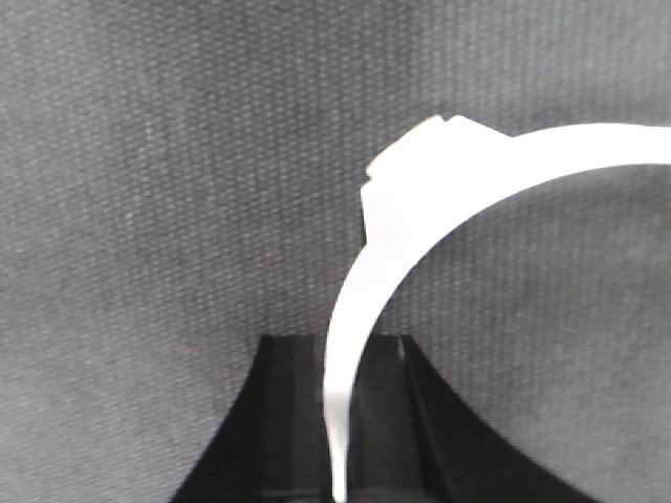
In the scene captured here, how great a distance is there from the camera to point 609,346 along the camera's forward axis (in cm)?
11.6

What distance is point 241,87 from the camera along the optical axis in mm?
103

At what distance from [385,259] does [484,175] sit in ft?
0.08

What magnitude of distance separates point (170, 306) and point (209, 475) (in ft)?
0.16

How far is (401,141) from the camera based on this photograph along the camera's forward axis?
0.340 ft

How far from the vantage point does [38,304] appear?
11.4cm

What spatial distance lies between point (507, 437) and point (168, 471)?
8.0 centimetres

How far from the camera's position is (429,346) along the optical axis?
11.7 cm

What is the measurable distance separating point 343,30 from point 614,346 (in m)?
0.09

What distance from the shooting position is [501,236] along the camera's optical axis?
0.360 feet

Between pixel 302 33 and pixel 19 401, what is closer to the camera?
pixel 302 33

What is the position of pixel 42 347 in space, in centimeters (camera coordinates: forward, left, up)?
(11.6, 6.5, -2.5)

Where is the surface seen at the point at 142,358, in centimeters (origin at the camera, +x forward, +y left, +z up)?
(11.6, 4.3, -2.8)

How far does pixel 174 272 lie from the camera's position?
0.11 m

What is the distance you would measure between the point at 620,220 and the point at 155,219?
0.10m

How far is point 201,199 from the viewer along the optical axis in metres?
0.11

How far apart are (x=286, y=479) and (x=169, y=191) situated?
0.06m

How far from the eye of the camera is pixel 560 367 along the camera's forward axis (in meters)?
0.12

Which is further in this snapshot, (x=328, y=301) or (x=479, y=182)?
(x=328, y=301)

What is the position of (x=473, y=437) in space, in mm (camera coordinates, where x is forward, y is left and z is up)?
(77, -20, -30)

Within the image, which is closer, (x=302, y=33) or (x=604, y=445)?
(x=302, y=33)
